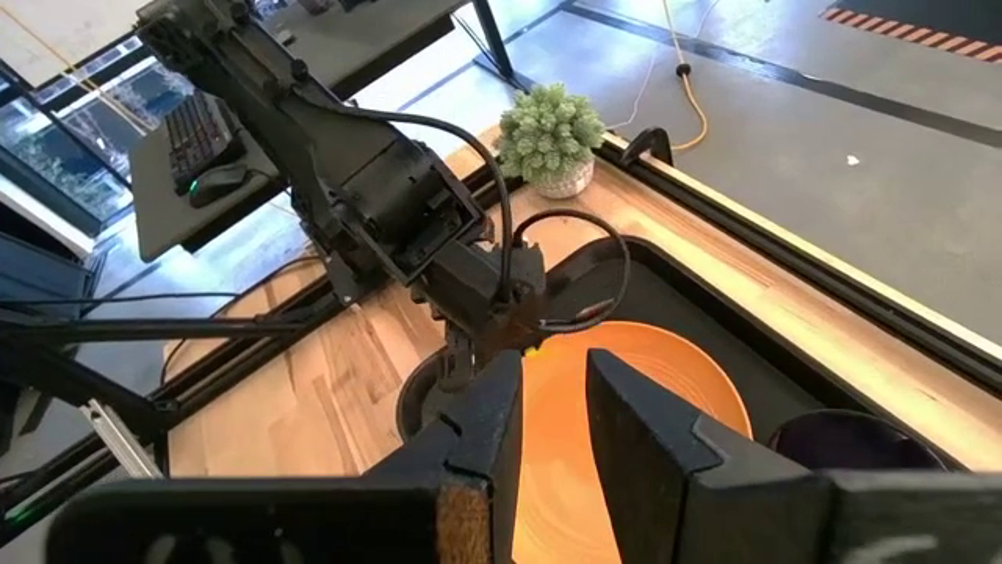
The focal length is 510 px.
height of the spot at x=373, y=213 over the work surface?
roughly 29.3 centimeters
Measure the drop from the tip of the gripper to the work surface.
roughly 38.8 centimeters
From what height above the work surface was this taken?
roughly 48.3 centimeters
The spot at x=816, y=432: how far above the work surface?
roughly 15.3 centimeters
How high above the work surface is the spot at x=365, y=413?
roughly 0.0 centimeters
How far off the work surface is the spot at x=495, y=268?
roughly 22.1 centimeters
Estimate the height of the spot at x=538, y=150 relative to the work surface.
roughly 9.5 centimeters
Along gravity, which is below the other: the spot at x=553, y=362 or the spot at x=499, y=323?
the spot at x=553, y=362
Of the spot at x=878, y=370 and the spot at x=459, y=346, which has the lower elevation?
the spot at x=878, y=370
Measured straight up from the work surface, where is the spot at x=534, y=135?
roughly 11.0 centimeters
